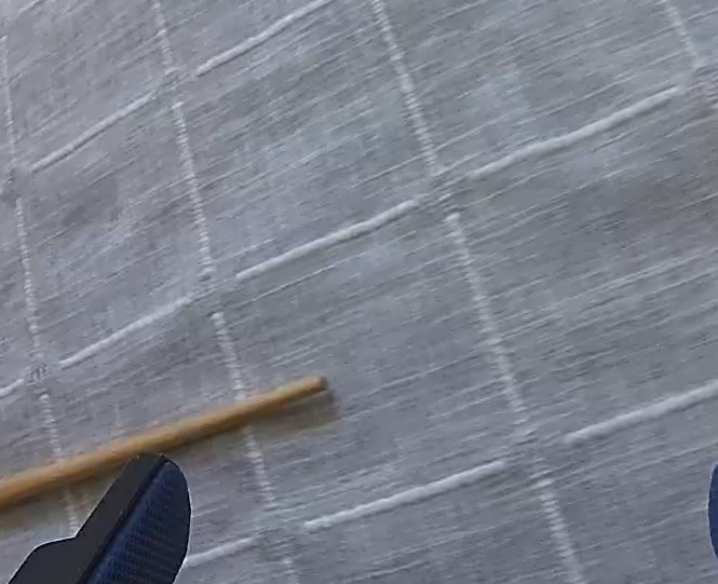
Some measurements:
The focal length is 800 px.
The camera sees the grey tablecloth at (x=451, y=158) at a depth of 20.2 cm.
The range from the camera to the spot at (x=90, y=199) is 24.9 cm.
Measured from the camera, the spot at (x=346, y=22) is 22.1 cm away.
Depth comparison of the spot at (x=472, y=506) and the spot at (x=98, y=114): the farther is the spot at (x=98, y=114).
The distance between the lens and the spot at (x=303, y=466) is 20.5 cm.
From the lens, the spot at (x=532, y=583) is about 17.7 cm away.
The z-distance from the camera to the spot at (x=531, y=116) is 19.5 cm.
